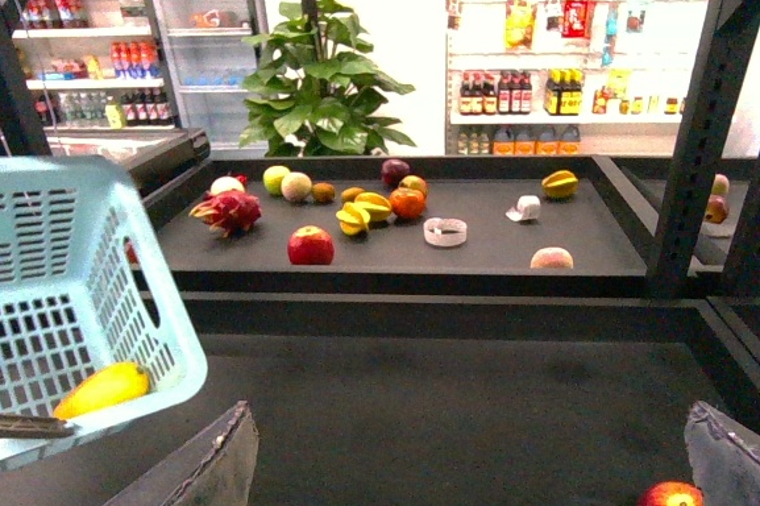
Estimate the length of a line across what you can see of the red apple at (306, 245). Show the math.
Physical span ≈ 8.7 cm
Endpoints: (287, 245), (332, 245)
Apparent span = 332 - 287 = 45 px
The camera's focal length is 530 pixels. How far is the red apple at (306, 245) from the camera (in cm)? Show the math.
Distance from the camera = focal length · physical span / apparent span = 530 · 8.7 / 45 = 102.5 cm
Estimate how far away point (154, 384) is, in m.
0.532
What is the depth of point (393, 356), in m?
0.820
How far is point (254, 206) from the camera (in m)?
1.264
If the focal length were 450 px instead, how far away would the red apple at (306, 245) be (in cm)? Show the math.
Distance from the camera = focal length · physical span / apparent span = 450 · 8.7 / 45 = 87.0 cm
